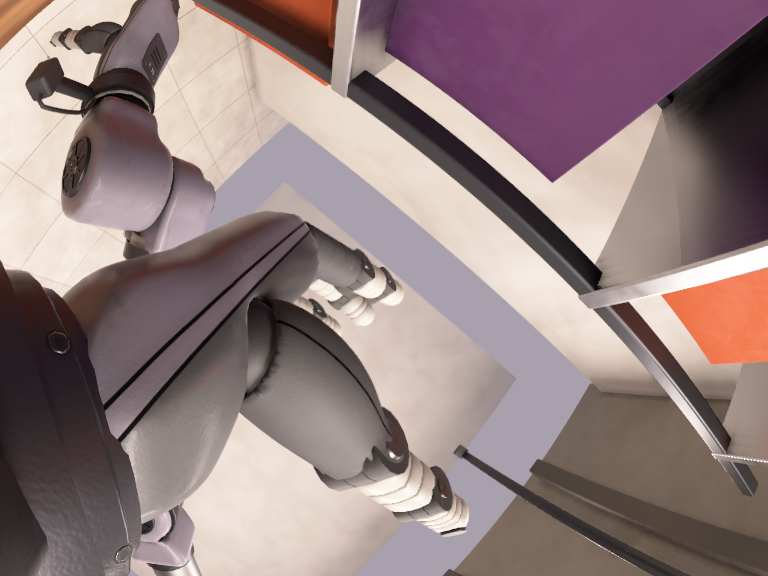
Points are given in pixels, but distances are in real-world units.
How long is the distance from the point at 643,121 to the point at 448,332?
295.4cm

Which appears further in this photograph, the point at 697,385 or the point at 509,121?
the point at 697,385

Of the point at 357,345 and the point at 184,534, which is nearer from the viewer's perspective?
the point at 184,534

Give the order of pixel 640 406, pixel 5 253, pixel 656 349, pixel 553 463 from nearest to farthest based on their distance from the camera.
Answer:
pixel 656 349 < pixel 5 253 < pixel 640 406 < pixel 553 463

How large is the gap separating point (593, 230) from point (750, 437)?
932 mm

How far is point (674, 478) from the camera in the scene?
1.214m

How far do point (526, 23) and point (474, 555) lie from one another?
8.689 ft

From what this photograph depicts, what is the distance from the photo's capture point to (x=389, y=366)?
3428 mm

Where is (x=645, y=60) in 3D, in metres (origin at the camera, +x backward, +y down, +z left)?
(-0.225, -0.192, -0.221)

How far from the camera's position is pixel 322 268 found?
0.462 feet

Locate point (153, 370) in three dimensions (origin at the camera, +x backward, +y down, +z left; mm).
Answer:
(-48, 12, 34)

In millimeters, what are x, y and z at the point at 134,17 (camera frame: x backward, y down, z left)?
(-210, -226, 208)

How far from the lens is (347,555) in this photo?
9.955 ft

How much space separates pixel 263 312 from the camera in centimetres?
7.8

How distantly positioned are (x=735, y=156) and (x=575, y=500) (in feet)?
6.687

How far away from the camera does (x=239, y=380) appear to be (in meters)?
0.065

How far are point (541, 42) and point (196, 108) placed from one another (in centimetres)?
200.4

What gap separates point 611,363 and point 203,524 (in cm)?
368.6

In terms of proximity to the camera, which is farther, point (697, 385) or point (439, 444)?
point (439, 444)

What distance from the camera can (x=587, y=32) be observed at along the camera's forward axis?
0.244 m

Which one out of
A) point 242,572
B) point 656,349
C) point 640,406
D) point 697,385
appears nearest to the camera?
point 656,349

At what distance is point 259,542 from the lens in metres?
2.926

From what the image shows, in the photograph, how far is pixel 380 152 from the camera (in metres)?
1.793
